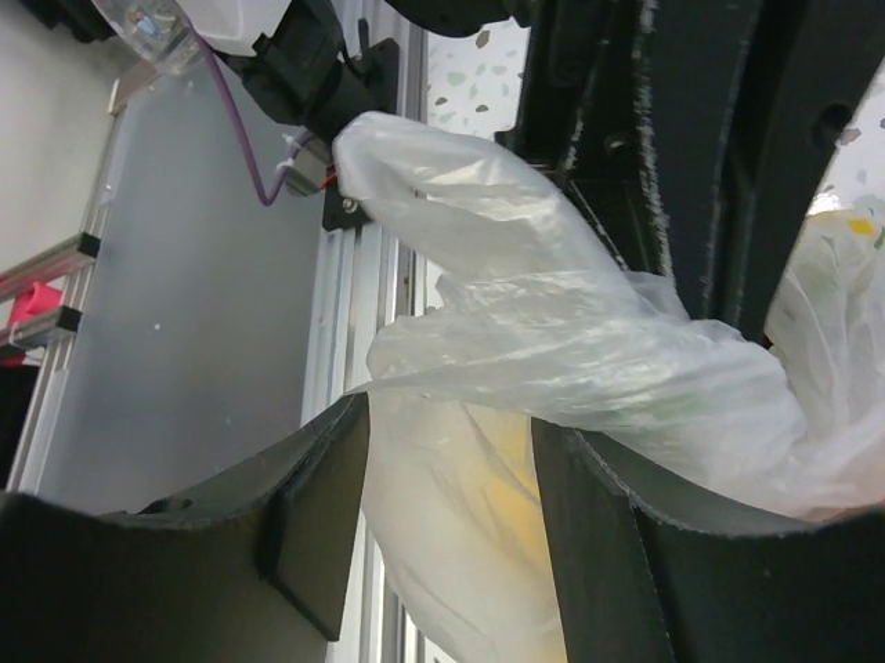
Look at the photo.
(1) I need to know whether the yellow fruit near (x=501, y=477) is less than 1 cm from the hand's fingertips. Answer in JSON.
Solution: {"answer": false}
